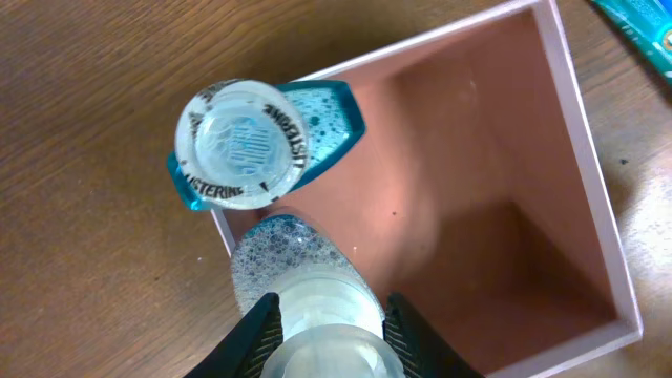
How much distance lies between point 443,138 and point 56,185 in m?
0.290

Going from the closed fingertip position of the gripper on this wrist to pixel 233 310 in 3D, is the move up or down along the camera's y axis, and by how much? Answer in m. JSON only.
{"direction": "down", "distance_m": 0.060}

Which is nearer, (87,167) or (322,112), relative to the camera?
(322,112)

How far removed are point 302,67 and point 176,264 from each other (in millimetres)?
175

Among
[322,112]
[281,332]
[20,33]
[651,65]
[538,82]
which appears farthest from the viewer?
[651,65]

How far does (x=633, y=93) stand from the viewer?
0.266 m

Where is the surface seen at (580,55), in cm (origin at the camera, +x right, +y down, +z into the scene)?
(18.9, -10.5, 26.2)

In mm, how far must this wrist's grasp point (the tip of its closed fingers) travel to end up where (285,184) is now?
39

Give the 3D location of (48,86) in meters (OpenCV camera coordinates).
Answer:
(-0.206, -0.074, 0.242)

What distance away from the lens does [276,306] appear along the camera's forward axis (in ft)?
0.286

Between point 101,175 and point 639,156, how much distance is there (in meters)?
0.418

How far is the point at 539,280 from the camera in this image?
265 mm

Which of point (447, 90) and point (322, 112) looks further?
point (447, 90)

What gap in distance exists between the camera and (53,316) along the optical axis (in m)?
0.256

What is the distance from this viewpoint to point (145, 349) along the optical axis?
263mm

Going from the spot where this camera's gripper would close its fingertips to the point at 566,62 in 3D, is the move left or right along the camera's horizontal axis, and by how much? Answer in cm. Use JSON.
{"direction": "right", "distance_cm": 11.9}

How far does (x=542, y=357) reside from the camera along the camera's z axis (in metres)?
0.199

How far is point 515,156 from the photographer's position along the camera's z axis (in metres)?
0.248

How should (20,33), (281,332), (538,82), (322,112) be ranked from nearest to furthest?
(281,332) < (322,112) < (538,82) < (20,33)

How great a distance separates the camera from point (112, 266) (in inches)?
10.04

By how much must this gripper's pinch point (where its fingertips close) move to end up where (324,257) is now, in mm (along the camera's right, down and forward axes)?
(-4, -7, 37)

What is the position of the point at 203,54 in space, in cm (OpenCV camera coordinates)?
(-9.7, -9.8, 24.6)

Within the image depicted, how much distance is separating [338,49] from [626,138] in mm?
239

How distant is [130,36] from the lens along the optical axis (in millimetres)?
242

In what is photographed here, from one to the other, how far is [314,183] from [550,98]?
0.161 meters

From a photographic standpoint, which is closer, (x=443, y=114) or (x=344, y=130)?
(x=344, y=130)

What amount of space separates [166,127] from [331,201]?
133 millimetres
